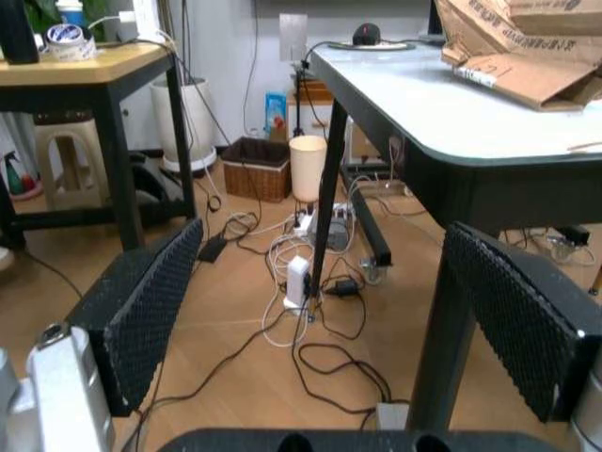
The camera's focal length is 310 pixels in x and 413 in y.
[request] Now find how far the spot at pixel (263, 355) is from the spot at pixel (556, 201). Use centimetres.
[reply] Around 100 centimetres.
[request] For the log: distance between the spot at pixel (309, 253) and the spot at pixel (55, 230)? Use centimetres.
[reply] Around 144 centimetres.
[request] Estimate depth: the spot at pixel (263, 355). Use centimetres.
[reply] Around 110 centimetres.
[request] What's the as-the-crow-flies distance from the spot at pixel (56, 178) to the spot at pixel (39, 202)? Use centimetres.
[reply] Around 20 centimetres.
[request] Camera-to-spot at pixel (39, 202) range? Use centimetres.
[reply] Around 194 centimetres.
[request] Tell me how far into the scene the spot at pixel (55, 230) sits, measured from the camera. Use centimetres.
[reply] Around 171 centimetres.
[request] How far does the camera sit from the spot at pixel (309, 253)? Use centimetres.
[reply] Around 156 centimetres.
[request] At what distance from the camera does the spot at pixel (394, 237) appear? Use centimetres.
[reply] Around 167 centimetres.
